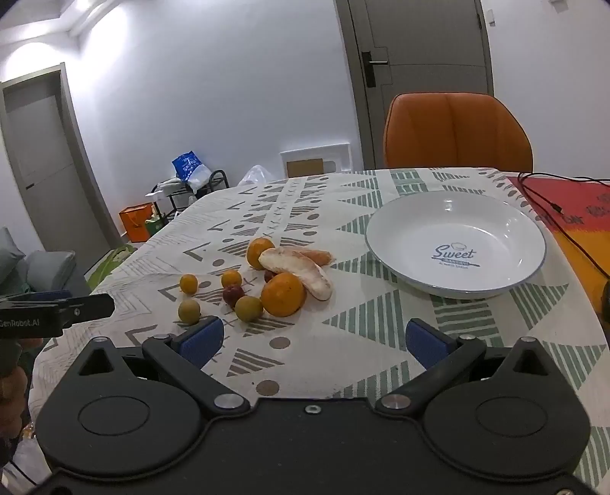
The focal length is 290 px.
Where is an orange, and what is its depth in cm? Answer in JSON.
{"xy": [282, 296], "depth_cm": 26.4}
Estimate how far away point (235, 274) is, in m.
0.323
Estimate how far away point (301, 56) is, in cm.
145.7
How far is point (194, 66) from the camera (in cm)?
157.5
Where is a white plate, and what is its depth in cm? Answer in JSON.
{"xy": [452, 245], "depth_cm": 31.5}
